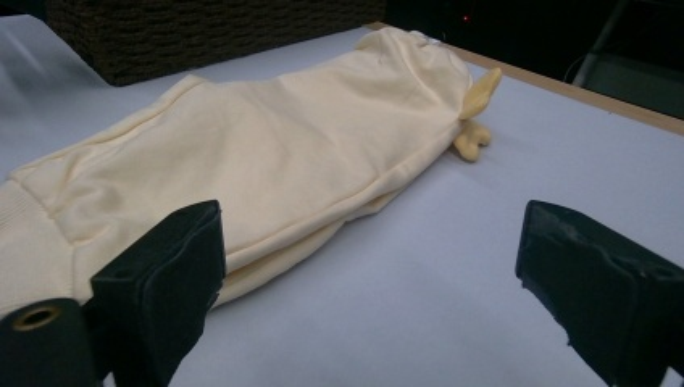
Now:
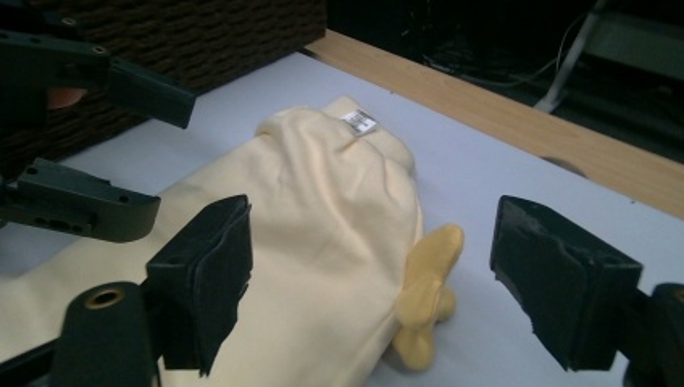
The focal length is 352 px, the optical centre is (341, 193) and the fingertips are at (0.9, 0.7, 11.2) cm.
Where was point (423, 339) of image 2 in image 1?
[473, 145]
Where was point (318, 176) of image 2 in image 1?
[405, 59]
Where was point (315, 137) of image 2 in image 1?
[402, 41]
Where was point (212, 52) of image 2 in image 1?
[311, 11]
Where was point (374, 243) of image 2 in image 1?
[442, 93]
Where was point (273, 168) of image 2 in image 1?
[373, 58]
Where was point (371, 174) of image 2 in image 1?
[440, 56]
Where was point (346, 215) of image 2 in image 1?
[423, 78]
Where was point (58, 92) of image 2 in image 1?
out of view
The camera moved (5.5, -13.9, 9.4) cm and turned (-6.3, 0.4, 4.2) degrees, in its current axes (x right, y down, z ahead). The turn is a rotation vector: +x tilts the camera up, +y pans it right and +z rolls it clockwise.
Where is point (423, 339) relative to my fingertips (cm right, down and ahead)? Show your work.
In image 1: (473, 145)
Lens distortion: small
Without the rotation = (473, 145) rotated by (6.3, -0.4, -4.2) degrees = (468, 95)
Parallax in y = 95 − 339 = -244 px
Pixels from centre = 95 − 193 = -98 px
Depth = (focal length × move down − pixels from centre × move ahead) / parallax = (352 × (-13.9) − (-98) × 9.4) / (-244) = (-4892.8 − (-921.2)) / (-244) = -3971.6 / (-244) = 16.3 cm
Right of the camera = (x − centre x) × depth / focal length = (423 − 341) × 16.3 / 352 = 3.8 cm
Down from the camera = (y − centre y) × depth / focal length = (339 − 193) × 16.3 / 352 = 6.8 cm
Offset = (right, down, depth) − fingertips = (3.8, 6.8, 16.3) − (0.9, 0.7, 11.2) = (2.9, 6.1, 5.1) cm
Between the fingers? no
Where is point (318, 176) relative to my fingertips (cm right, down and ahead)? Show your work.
In image 1: (405, 59)
Lens distortion: small
Without the rotation = (405, 59) rotated by (6.3, -0.4, -4.2) degrees = (394, 8)
Parallax in y = 8 − 176 = -168 px
Pixels from centre = 8 − 193 = -185 px
Depth = (focal length × move down − pixels from centre × move ahead) / parallax = (352 × (-13.9) − (-185) × 9.4) / (-168) = (-4892.8 − (-1739)) / (-168) = -3153.8 / (-168) = 18.8 cm
Right of the camera = (x − centre x) × depth / focal length = (318 − 341) × 18.8 / 352 = -1.2 cm
Down from the camera = (y − centre y) × depth / focal length = (176 − 193) × 18.8 / 352 = -0.9 cm
Offset = (right, down, depth) − fingertips = (-1.2, -0.9, 18.8) − (0.9, 0.7, 11.2) = (-2.1, -1.6, 7.6) cm
Between the fingers? no
